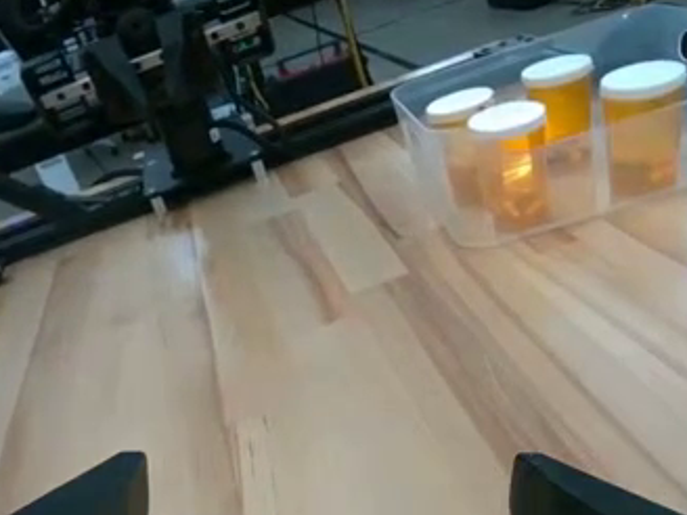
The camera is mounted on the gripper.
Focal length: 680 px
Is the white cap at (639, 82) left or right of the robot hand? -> right
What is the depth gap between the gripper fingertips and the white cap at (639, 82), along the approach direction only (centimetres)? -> 33 centimetres
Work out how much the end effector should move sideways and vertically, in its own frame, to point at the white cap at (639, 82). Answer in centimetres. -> right: 20 centimetres, then up: 7 centimetres
